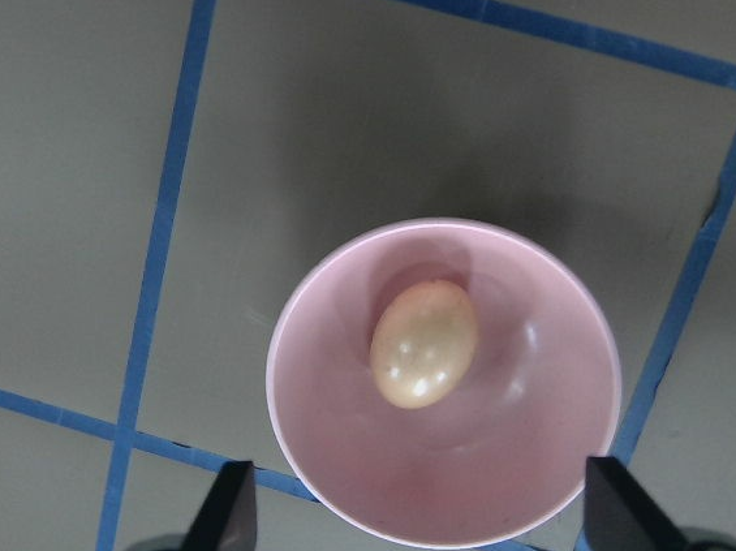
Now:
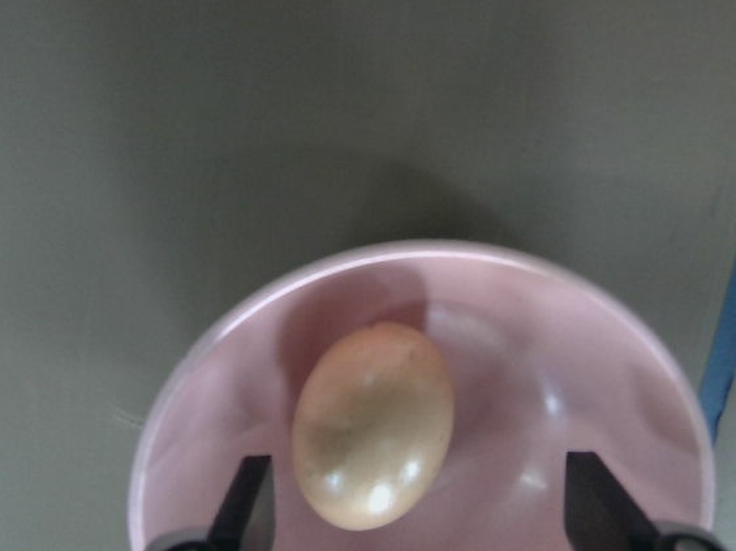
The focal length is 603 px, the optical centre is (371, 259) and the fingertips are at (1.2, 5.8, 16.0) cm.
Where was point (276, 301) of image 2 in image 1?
[370, 244]
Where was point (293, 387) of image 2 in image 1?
[375, 311]
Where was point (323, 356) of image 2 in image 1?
[398, 295]
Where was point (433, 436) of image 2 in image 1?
[460, 356]
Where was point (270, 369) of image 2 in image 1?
[361, 295]
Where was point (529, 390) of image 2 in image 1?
[523, 335]
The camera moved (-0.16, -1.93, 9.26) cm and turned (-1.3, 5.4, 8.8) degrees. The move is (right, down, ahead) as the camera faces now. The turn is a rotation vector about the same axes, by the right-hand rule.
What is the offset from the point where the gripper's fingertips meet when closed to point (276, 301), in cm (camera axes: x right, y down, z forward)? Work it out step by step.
Same point in image 1: (370, 244)
Lens distortion: small
Without the rotation = (370, 244) rotated by (1.3, -5.4, -8.8) degrees = (310, 235)
Shift in y = 235 - 301 = -66 px
Pixels from centre = 235 - 259 = -24 px
Depth = (focal length * move down - pixels from centre * move ahead) / shift = (603 * (-1.93) - (-24) * 9.26) / (-66) = (-1163.79 - (-222.24)) / (-66) = -941.55 / (-66) = 14.3 cm
Right of the camera = (x - centre x) * depth / focal length = (276 - 371) * 14.3 / 603 = -2.3 cm
Down from the camera = (y - centre y) * depth / focal length = (301 - 259) * 14.3 / 603 = 1.0 cm
From the fingertips = (right, down, depth) - fingertips = (-2.3, 1.0, 14.3) - (1.2, 5.8, 16.0) = (-3.5, -4.8, -1.7) cm
Would closing now pinch that exact spot? no
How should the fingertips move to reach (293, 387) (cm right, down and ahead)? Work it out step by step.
Same point in image 1: (375, 311)
Lens distortion: small
Without the rotation = (375, 311) rotated by (1.3, -5.4, -8.8) degrees = (325, 301)
Shift in y = 301 - 387 = -86 px
Pixels from centre = 301 - 259 = 42 px
Depth = (focal length * move down - pixels from centre * move ahead) / shift = (603 * (-1.93) - 42 * 9.26) / (-86) = (-1163.79 - 388.92) / (-86) = -1552.71 / (-86) = 18.1 cm
Right of the camera = (x - centre x) * depth / focal length = (293 - 371) * 18.1 / 603 = -2.3 cm
Down from the camera = (y - centre y) * depth / focal length = (387 - 259) * 18.1 / 603 = 3.8 cm
From the fingertips = (right, down, depth) - fingertips = (-2.3, 3.8, 18.1) - (1.2, 5.8, 16.0) = (-3.5, -2.0, 2.1) cm
Would closing now pinch that exact spot? no
